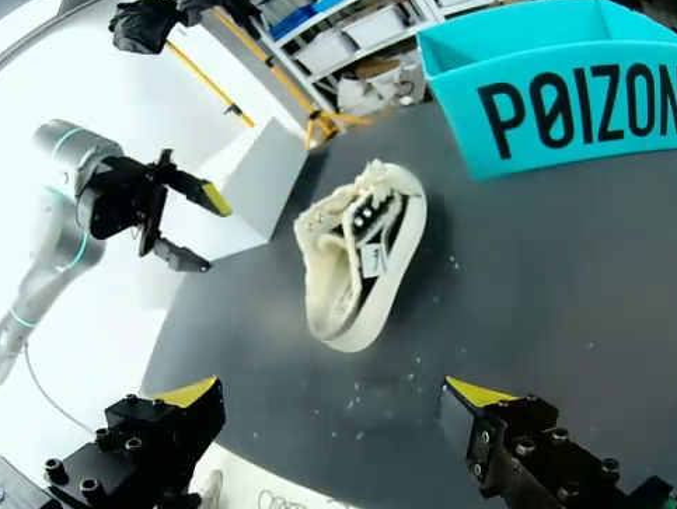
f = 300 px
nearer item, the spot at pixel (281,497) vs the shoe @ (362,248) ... shoe @ (362,248)
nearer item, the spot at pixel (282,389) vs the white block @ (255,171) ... spot at pixel (282,389)
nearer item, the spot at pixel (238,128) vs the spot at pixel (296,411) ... spot at pixel (296,411)
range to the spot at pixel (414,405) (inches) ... 10
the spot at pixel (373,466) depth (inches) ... 9
